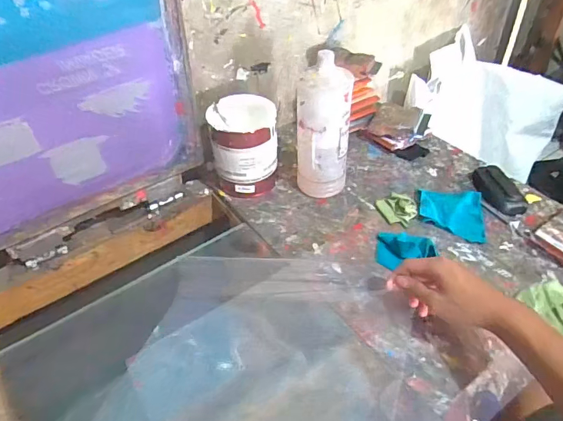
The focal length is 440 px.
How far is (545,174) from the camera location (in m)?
1.634

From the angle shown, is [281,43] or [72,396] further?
[281,43]

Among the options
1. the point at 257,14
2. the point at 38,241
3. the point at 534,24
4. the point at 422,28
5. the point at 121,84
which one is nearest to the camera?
the point at 121,84

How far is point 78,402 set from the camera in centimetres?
68.4

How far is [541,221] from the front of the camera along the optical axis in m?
0.678

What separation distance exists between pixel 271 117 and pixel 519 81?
612 mm

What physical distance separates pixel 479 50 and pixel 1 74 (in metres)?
1.096

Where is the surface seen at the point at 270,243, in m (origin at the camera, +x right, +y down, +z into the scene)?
(-0.017, 0.051, 0.680)

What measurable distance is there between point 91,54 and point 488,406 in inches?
24.00

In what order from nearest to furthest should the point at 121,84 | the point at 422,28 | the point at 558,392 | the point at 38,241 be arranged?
the point at 558,392
the point at 121,84
the point at 38,241
the point at 422,28

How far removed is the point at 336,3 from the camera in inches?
31.95

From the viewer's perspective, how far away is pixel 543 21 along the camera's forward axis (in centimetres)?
185.0

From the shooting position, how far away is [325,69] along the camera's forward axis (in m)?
0.612

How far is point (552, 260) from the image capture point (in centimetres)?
63.1

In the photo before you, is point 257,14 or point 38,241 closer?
point 38,241

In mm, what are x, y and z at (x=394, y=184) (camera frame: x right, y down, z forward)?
(198, -45, 769)

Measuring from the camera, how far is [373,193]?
0.751m

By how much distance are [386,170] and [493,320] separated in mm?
389

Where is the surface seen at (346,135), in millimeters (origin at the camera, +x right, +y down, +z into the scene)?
(100, -115, 674)

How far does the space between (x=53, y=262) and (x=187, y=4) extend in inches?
17.38

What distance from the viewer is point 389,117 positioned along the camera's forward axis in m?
0.848

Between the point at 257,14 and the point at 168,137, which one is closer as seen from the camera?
the point at 168,137

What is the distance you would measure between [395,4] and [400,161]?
1.132ft
